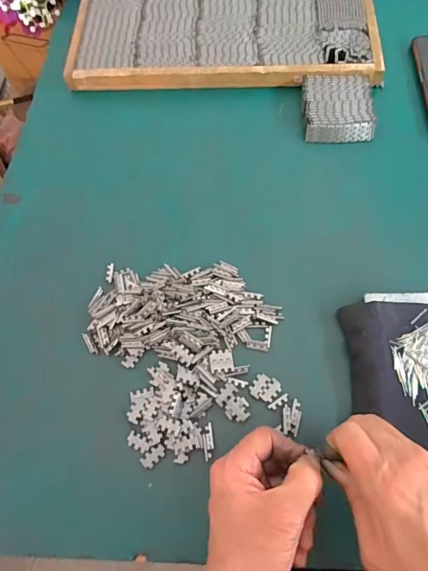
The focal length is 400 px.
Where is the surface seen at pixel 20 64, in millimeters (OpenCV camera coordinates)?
(-391, -449, 784)

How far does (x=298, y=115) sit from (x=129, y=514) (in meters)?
0.456

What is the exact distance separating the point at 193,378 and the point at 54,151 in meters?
0.322

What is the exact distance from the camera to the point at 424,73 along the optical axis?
1.559 ft

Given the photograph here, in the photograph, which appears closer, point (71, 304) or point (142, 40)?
point (71, 304)

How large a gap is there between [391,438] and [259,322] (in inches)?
6.02

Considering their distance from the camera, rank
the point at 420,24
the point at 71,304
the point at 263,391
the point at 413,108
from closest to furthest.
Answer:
1. the point at 263,391
2. the point at 71,304
3. the point at 413,108
4. the point at 420,24

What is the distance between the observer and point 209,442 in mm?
362

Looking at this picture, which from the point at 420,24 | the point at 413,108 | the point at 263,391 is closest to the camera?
the point at 263,391

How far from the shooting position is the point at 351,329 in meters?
0.377

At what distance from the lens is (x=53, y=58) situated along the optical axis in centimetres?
53.1

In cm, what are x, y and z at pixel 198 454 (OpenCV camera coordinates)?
(-1.4, 14.7, 36.1)

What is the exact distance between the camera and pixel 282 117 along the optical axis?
47.9cm

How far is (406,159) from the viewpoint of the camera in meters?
0.460

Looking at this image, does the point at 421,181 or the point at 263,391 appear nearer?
the point at 263,391

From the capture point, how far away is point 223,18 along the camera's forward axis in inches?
19.96

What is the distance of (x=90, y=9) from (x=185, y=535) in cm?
62.6

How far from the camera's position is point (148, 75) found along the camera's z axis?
0.486 metres

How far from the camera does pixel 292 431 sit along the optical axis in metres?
0.362

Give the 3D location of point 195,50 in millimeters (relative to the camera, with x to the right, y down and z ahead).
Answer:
(-23, -302, 490)

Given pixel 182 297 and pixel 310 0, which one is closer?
pixel 182 297

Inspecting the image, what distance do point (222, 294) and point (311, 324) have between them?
0.093 metres

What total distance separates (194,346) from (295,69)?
1.170 feet
